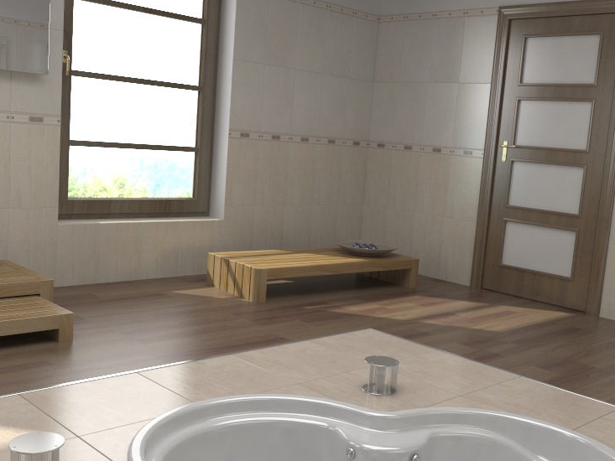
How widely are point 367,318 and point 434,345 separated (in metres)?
0.60

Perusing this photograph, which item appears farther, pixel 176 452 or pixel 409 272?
pixel 409 272

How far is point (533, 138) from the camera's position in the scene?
536cm

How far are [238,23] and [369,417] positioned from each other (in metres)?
3.45

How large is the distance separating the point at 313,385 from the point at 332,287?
2.16 metres

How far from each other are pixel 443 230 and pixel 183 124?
7.19 feet

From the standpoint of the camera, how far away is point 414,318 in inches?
181

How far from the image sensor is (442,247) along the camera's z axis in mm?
5961

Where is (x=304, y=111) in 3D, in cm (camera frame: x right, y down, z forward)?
(-2, -95, 597)

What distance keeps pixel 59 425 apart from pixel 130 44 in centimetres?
314

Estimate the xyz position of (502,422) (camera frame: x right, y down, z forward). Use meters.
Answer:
(0.79, 0.77, 2.95)

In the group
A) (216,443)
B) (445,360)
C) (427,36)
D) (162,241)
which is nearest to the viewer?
(216,443)

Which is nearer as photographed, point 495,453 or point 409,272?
point 495,453

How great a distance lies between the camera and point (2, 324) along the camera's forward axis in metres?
3.41

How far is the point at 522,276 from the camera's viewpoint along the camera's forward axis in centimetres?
545

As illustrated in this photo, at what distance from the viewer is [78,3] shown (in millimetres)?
4805

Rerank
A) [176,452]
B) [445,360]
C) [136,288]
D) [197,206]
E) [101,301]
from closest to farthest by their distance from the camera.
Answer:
[176,452]
[445,360]
[101,301]
[136,288]
[197,206]

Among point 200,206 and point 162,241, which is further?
point 200,206

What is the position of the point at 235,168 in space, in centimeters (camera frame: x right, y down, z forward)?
(-53, -46, 558)

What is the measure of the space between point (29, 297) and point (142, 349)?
73 cm

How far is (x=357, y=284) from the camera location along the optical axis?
18.2ft

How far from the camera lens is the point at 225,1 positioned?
547 cm

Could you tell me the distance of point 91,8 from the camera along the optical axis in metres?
4.86
